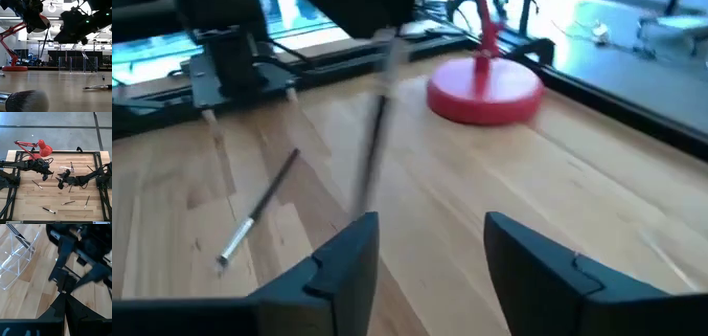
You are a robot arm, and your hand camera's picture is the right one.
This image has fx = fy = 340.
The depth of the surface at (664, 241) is 26.0 cm.
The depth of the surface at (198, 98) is 42.3 cm.
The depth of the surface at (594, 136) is 37.1 cm.
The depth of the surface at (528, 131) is 38.5 cm.
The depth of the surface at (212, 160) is 36.0 cm.
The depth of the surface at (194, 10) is 36.1 cm.
